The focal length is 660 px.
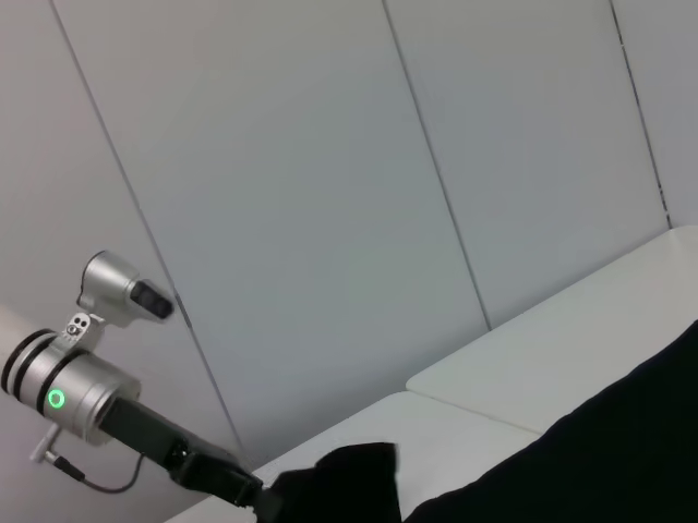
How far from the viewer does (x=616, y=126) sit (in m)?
1.069

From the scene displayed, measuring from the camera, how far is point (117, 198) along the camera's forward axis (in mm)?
780

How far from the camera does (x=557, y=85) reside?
3.323 ft

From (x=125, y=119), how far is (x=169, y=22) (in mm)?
126

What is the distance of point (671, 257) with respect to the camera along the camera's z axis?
994 millimetres

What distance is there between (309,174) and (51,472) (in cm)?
47.2

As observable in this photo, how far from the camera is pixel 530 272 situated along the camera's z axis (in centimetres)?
101.6

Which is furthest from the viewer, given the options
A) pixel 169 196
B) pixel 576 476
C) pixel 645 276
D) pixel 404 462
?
pixel 645 276

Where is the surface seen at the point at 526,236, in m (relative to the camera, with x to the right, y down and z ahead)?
(0.260, -0.041, 1.009)

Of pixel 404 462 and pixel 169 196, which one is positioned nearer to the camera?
pixel 404 462

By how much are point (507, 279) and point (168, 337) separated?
0.500 meters

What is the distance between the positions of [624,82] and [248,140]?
627 mm

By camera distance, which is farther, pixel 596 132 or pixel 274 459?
pixel 596 132

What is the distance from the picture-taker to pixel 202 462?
504 mm

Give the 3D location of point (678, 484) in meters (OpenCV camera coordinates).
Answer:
(0.241, 0.165, 0.498)

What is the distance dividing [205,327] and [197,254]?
9.3cm

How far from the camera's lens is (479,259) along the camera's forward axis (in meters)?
0.978

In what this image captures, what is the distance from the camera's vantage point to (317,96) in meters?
0.863

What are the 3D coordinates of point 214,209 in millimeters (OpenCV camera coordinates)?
(-176, -67, 824)

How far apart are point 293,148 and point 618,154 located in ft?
1.808

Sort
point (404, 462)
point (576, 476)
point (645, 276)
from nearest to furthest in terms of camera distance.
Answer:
point (576, 476) < point (404, 462) < point (645, 276)

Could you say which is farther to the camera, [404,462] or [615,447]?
[404,462]

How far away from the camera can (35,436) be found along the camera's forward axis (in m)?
0.763
